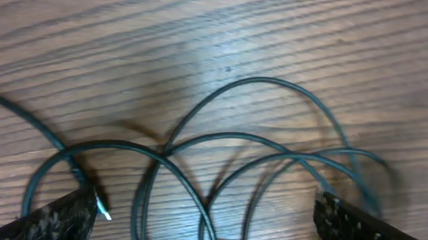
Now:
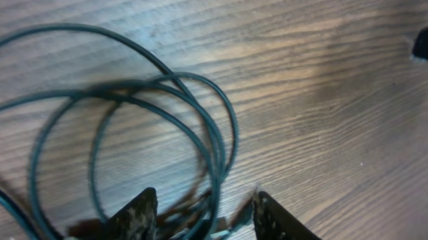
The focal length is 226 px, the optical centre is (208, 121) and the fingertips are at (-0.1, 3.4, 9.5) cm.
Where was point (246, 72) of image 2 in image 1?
[405, 134]
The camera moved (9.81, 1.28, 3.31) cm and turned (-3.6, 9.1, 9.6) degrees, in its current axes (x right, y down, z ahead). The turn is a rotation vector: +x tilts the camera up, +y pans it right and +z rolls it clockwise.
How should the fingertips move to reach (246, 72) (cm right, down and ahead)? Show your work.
In image 1: (405, 134)
Lens distortion: small
Corrected for the turn = (405, 134) rotated by (3.6, -9.1, -9.6) degrees = (348, 93)
Disparity in x = 348 - 246 = 102 px
Pixels from centre = 348 - 208 = 140 px
Depth = (focal length · move right - pixels from centre · move ahead) / disparity = (226 · 9.81 - 140 · 3.31) / 102 = (2217.06 - 463.4) / 102 = 1753.66 / 102 = 17.2 cm
Right of the camera = (x - centre x) · depth / focal length = (246 - 208) · 17.2 / 226 = 2.9 cm
Down from the camera = (y - centre y) · depth / focal length = (72 - 121) · 17.2 / 226 = -3.7 cm
From the fingertips = (right, down, depth) - fingertips = (2.9, -3.7, 17.2) - (-0.1, 3.4, 9.5) = (3.0, -7.1, 7.7) cm
If I closed now, would that point be between the fingertips? no
